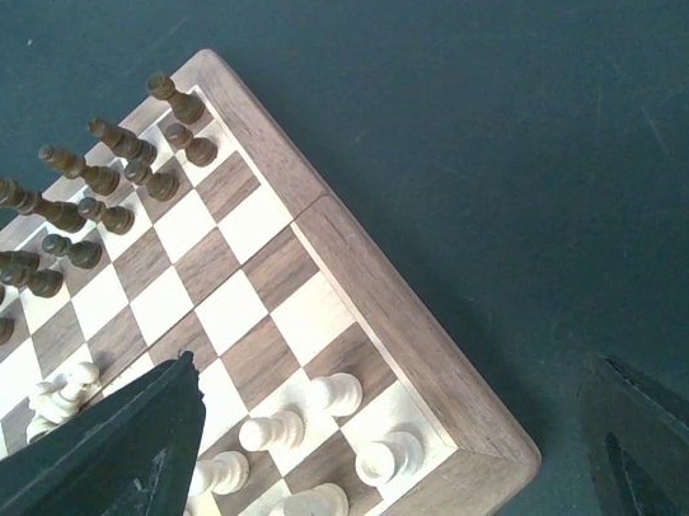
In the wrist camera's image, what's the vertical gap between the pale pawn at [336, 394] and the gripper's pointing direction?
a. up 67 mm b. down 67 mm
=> b. down 67 mm
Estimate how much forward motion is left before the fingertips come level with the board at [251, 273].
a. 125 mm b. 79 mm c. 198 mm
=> a. 125 mm
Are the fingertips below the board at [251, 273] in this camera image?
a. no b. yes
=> b. yes
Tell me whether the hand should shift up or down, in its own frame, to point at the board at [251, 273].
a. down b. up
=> a. down
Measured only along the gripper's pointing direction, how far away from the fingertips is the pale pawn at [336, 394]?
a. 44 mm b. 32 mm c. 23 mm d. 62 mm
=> d. 62 mm
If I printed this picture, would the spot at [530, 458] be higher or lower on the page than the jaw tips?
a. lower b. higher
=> a. lower
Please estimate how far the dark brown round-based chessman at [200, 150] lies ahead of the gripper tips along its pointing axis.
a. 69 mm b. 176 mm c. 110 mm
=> b. 176 mm
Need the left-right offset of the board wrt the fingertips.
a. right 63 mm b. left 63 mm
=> b. left 63 mm
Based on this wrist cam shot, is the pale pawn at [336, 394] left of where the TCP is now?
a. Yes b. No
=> a. Yes
